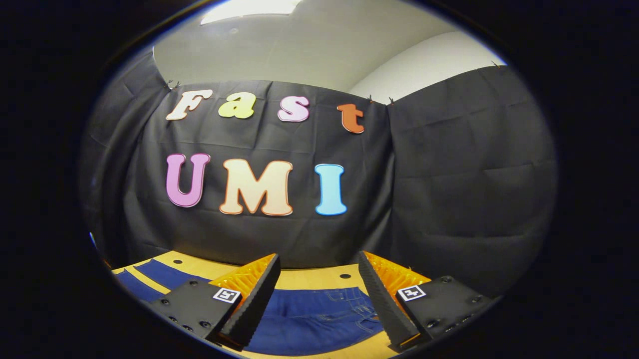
(1) What is the distance between the camera and the point at x=270, y=165? Tell me briefly.
Solution: Somewhere near 0.77 meters.
(2) What's the z-distance of the point at x=340, y=138 from the camera? Tell me briefly.
Solution: About 0.93 meters.
(3) Can you tell me which is farther away, the point at x=244, y=118 or the point at x=411, y=185? Answer in a sentence.
Solution: The point at x=411, y=185 is deeper.
(4) distance from camera to the point at x=338, y=107? Tell me briefly.
Solution: Approximately 0.98 meters.
(5) How far into the scene is the point at x=220, y=119, counting from the camera? Tell me briefly.
Solution: Estimated at 0.67 meters.
